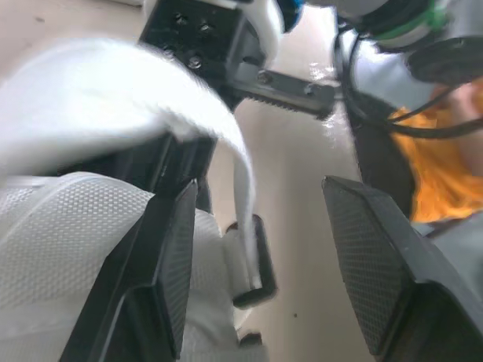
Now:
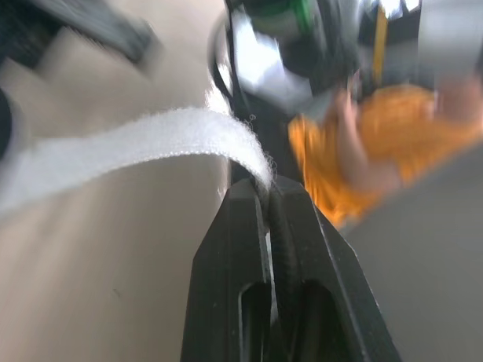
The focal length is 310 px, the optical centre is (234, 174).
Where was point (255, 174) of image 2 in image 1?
moved
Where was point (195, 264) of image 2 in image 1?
on the gripper
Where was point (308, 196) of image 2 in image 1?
on the gripper
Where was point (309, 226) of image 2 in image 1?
on the gripper
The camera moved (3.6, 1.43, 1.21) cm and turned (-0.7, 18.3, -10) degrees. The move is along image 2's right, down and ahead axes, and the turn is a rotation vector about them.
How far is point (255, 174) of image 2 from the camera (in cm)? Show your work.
In image 1: it moved, so can't triangulate
Estimated depth ≈ 8.4 cm
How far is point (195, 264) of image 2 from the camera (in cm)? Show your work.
In image 1: it moves with the camera, so can't triangulate
Estimated depth ≈ 6.2 cm
